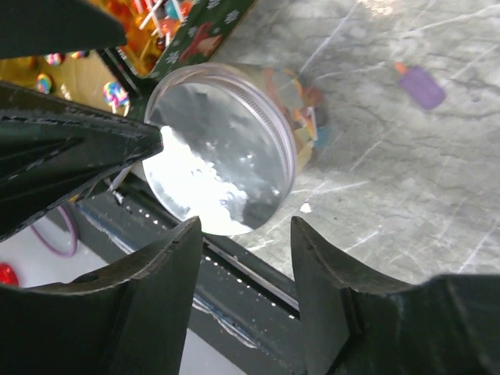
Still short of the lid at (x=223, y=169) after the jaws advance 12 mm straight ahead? Yes
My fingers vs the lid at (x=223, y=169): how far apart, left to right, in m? left: 0.011
